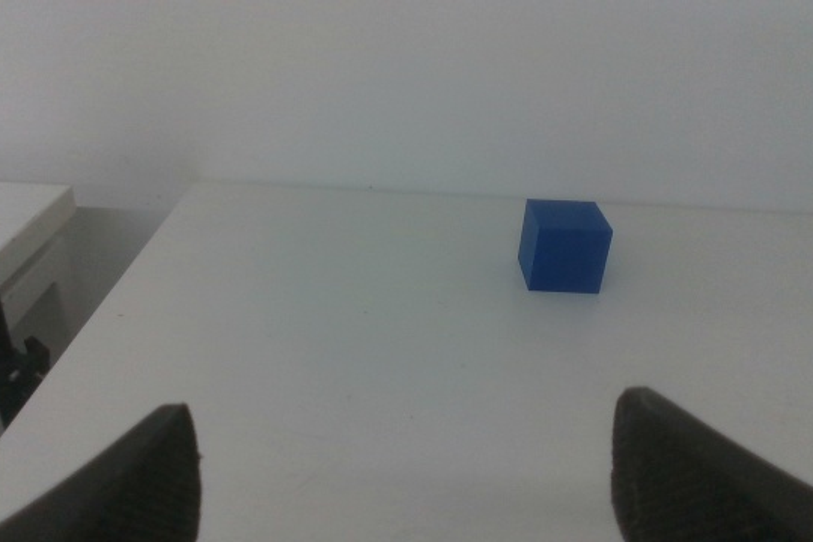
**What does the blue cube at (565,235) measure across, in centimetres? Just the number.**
6.2

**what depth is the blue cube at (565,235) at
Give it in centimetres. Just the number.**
46.3

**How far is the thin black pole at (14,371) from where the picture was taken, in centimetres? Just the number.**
48.0

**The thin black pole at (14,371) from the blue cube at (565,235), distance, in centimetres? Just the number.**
39.4

